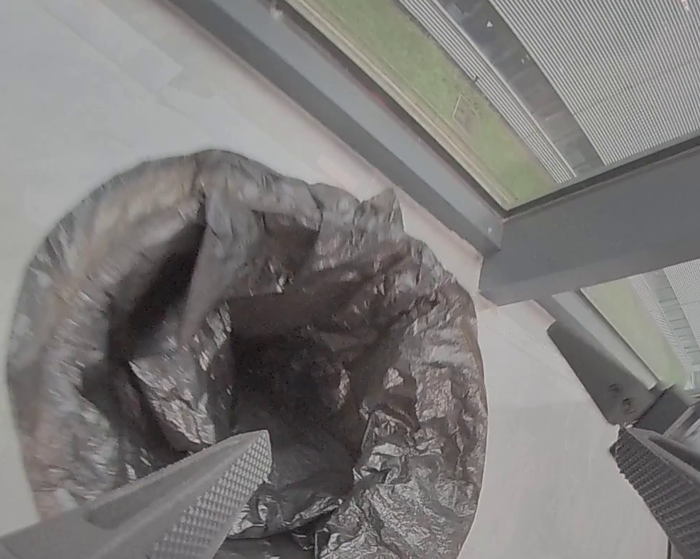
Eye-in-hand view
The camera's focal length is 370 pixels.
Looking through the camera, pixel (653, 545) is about 0.95m away.
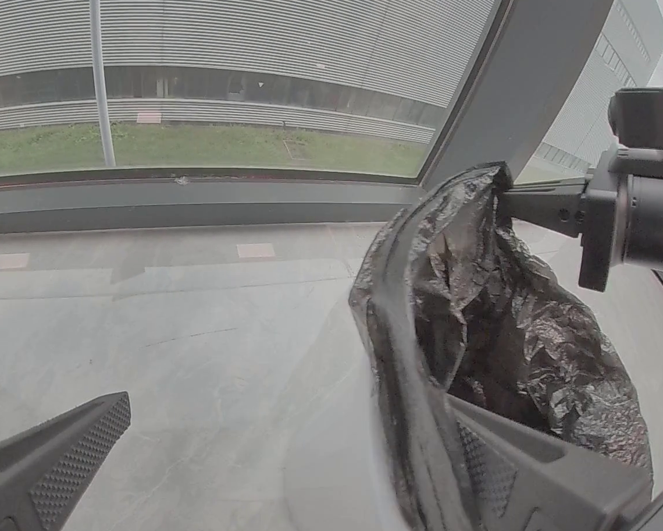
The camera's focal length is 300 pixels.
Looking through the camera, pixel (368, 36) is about 0.40m away.
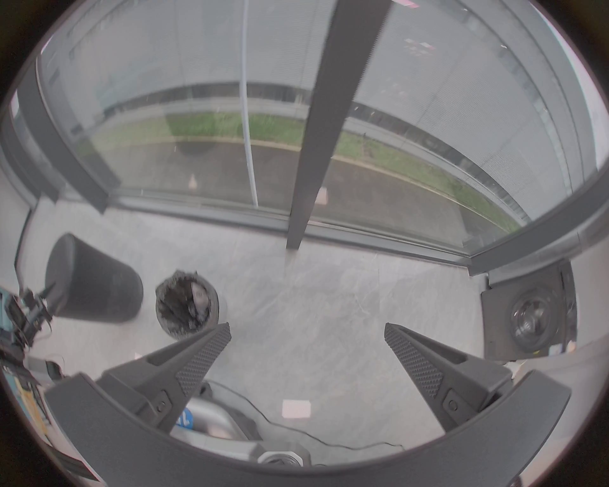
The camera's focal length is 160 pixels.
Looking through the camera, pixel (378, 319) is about 0.77m away.
